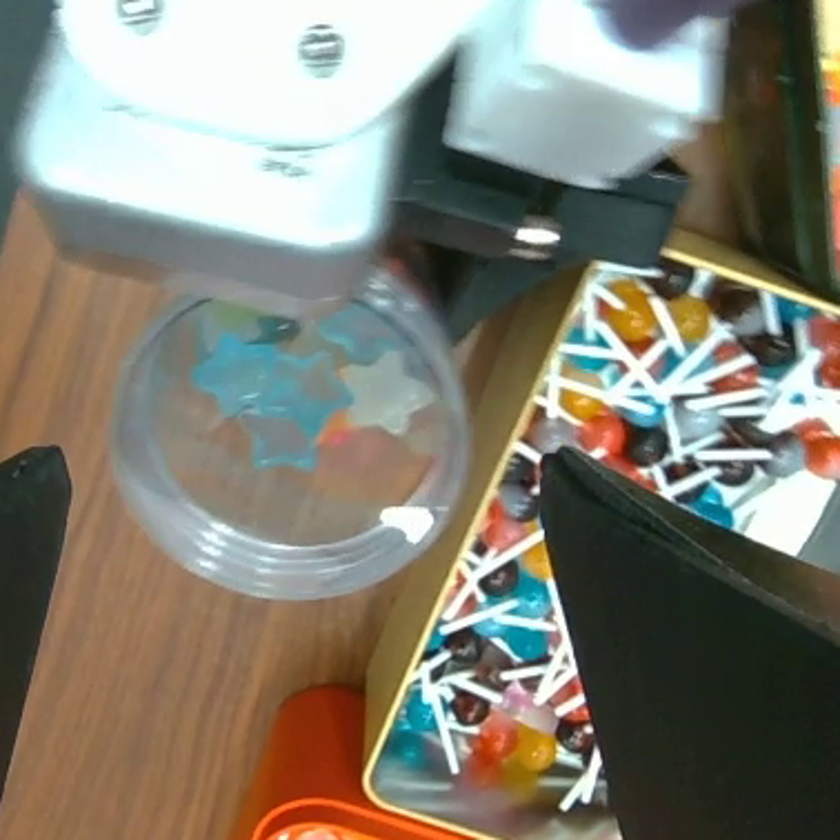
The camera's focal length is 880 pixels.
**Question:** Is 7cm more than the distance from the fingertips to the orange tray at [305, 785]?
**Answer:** No

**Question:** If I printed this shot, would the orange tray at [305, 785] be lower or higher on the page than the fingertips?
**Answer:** Lower

